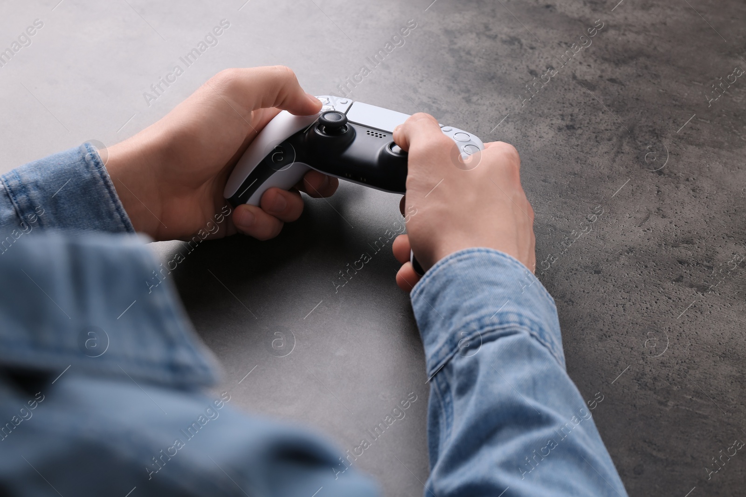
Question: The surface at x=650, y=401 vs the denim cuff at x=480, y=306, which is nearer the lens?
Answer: The denim cuff at x=480, y=306

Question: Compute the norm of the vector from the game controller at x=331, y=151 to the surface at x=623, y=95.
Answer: About 0.264 m

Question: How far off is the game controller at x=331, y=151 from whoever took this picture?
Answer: About 0.426 m

